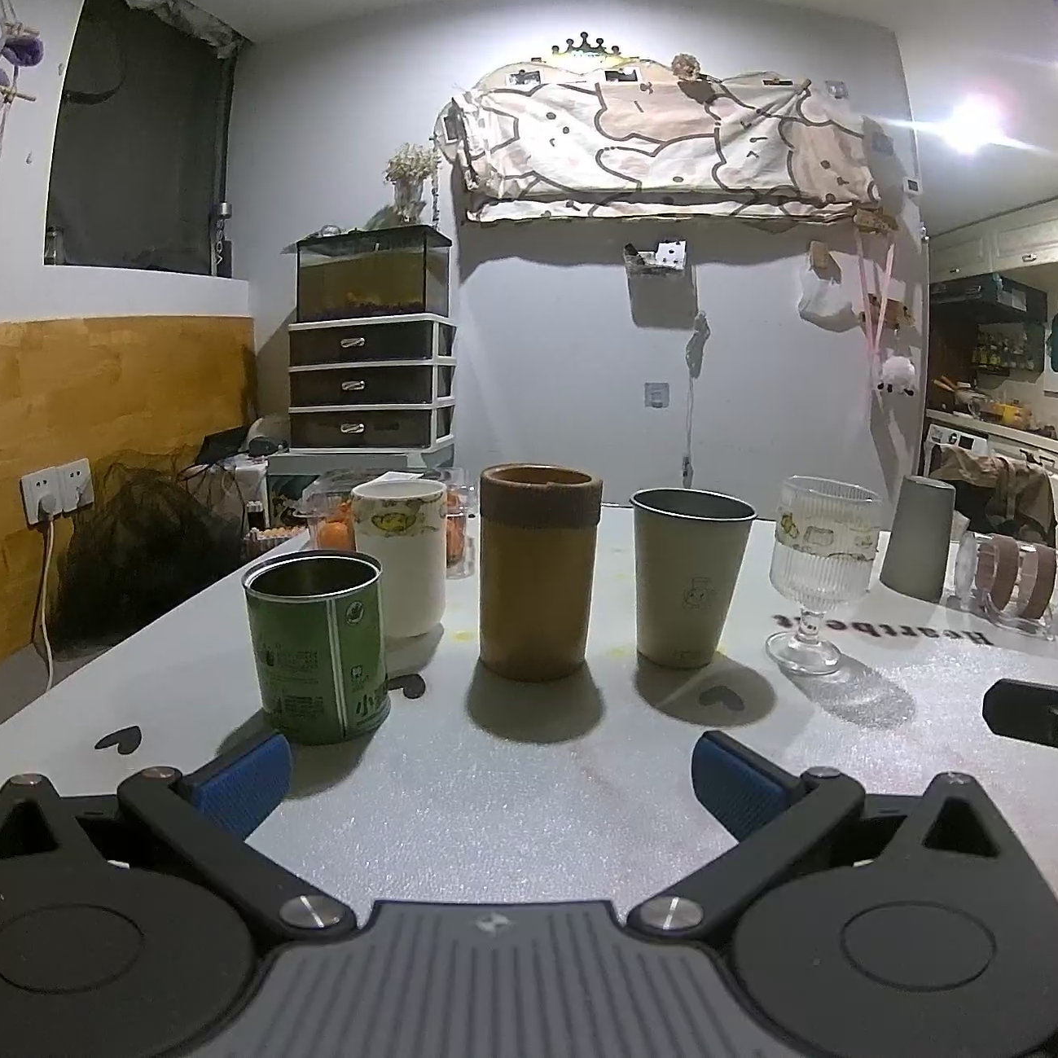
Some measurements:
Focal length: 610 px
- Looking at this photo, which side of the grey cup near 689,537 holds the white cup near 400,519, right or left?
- left
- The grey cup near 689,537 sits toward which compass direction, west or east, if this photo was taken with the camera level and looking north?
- east
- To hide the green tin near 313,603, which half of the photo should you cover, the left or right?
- left
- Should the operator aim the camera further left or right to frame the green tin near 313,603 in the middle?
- left
